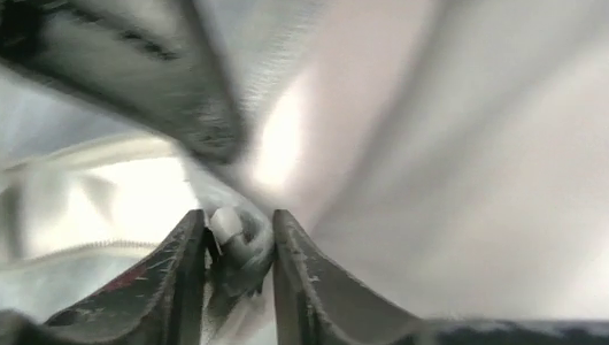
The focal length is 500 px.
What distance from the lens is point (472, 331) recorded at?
0.035 meters

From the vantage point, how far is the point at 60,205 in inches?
13.00

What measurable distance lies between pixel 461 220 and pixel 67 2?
0.183m

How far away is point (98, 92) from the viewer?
0.146 meters

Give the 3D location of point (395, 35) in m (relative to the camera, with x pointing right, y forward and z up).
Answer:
(0.050, 0.278, 0.076)

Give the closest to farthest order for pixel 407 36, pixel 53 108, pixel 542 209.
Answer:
pixel 542 209, pixel 407 36, pixel 53 108

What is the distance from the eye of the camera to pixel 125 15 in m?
0.139

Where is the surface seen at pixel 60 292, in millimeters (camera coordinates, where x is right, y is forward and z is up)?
(-144, 282, -71)

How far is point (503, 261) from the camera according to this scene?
22.1 cm

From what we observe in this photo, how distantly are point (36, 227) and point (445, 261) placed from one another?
0.273 m

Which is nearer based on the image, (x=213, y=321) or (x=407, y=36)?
(x=213, y=321)

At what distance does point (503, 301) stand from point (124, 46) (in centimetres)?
17.8

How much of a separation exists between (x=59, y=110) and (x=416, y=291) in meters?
0.301

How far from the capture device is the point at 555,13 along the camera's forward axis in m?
0.251

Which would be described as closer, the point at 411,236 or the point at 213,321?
the point at 213,321

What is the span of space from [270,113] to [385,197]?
89 millimetres

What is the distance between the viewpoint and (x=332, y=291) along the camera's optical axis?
0.089 m

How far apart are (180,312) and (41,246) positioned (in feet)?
0.923

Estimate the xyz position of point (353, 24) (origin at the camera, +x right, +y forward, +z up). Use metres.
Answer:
(0.028, 0.293, 0.087)

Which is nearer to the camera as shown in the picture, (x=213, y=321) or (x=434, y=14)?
(x=213, y=321)

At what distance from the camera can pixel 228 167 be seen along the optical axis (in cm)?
15.4

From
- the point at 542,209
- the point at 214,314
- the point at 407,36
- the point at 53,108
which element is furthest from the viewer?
the point at 53,108

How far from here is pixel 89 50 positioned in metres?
0.143
